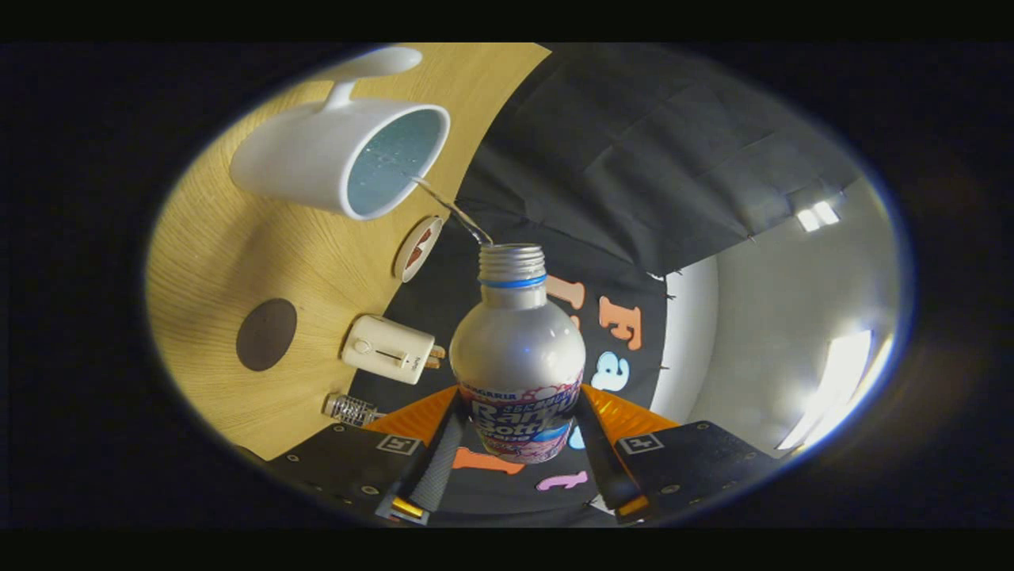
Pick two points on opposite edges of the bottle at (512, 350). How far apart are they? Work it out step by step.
True size ≈ 6.2 cm
Endpoints: (451, 339), (583, 364)
Size in the image = √((583 - 451)² + (364 - 339)²) = 134 px
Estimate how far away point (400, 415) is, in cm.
10.4
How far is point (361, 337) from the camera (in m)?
0.453
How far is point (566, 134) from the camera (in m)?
0.637
